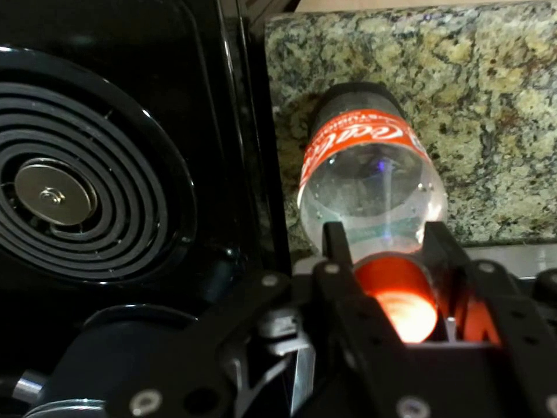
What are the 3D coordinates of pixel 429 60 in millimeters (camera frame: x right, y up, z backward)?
(115, 113, -318)

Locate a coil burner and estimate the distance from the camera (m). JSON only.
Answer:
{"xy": [57, 191], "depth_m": 0.358}

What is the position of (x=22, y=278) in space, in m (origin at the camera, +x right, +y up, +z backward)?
(-0.256, -0.070, -0.449)

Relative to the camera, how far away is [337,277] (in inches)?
4.78

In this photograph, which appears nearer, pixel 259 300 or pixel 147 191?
pixel 259 300

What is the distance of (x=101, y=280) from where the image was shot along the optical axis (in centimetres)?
41.8

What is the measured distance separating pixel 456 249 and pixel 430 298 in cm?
1.9

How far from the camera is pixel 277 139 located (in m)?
0.38

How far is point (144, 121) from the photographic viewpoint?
0.32 meters

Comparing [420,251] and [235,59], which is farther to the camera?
[235,59]

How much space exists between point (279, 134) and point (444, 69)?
0.470 ft

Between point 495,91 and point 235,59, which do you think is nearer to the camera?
point 235,59

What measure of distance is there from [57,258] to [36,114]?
0.469ft

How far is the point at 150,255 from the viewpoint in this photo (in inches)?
15.20

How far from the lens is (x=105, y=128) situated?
318 mm

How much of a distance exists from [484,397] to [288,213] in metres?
0.34

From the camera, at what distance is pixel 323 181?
0.20 metres

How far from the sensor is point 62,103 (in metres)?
0.31
